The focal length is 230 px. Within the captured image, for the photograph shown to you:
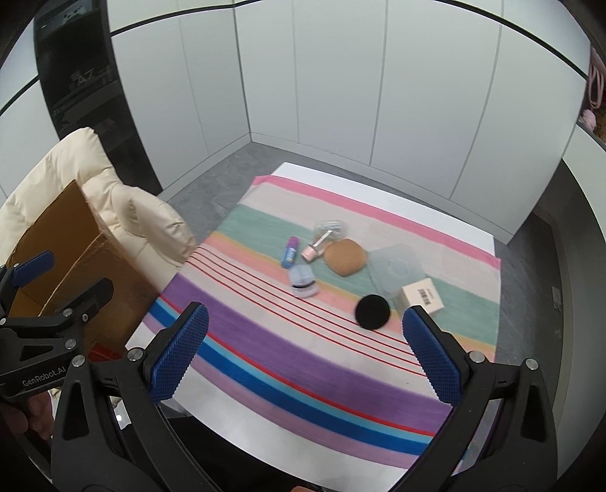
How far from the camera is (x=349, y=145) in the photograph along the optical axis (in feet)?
3.833

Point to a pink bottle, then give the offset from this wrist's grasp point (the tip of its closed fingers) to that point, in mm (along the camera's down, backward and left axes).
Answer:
(316, 248), offset (-21, -238, -20)

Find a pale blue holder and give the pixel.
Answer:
[303, 282]

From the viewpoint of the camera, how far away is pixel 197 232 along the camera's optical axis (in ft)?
3.427

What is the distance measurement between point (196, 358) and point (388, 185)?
119.9 cm

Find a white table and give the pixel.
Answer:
[303,447]

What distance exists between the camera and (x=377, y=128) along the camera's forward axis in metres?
1.003

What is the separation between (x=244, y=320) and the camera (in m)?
0.315

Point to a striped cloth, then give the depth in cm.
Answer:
(265, 341), 29.5 cm

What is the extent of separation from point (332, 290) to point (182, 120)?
4.029 feet

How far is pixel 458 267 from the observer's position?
0.354 m

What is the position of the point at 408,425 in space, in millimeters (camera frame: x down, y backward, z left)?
(243, -206, -136)

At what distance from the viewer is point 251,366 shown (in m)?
0.272

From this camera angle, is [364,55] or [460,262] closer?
[460,262]

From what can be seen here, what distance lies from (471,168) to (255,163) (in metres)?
1.210

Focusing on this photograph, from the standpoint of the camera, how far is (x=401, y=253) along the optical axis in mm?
350

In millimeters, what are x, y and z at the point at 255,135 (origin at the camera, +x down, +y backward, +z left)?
(-730, -1516, 344)

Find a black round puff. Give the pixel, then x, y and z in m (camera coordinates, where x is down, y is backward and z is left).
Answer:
(372, 311), at (0.104, -0.311, -0.098)

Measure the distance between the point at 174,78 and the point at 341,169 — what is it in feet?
3.540

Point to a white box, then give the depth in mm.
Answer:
(422, 296), 281 mm

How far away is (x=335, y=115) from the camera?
1082 mm

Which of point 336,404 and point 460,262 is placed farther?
point 460,262

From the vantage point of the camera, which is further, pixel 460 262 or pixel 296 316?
pixel 460 262
